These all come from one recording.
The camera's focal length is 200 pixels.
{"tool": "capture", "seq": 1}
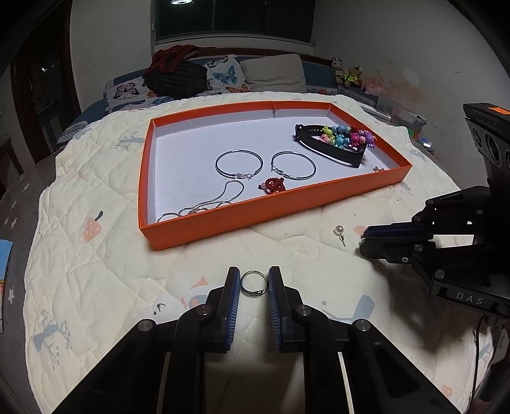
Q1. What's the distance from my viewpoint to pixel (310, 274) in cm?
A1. 13.4 cm

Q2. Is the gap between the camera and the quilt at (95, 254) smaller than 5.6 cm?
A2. No

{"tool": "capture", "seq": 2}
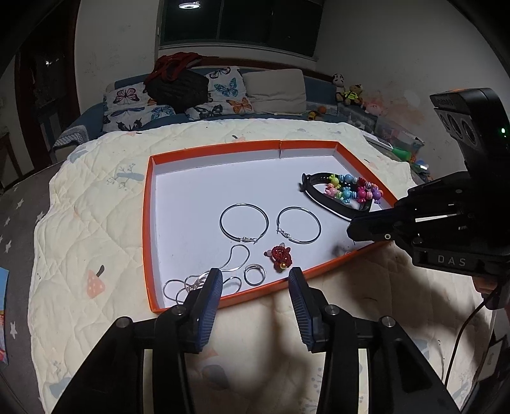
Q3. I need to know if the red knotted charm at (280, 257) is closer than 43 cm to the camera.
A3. Yes

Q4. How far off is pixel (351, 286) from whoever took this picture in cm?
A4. 16.8 cm

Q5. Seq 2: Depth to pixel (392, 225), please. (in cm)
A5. 12.8 cm

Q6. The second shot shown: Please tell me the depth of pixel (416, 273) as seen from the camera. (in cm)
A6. 17.7 cm

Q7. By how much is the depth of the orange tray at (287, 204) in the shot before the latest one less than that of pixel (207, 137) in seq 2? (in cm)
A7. 16.5 cm

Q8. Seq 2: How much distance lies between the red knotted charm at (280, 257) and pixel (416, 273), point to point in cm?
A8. 18.2 cm

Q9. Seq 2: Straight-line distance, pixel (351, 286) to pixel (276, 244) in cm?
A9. 8.7 cm

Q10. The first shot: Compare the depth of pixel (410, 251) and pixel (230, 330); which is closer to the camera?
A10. Pixel (230, 330)

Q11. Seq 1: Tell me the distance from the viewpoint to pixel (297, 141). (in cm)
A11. 23.9 cm

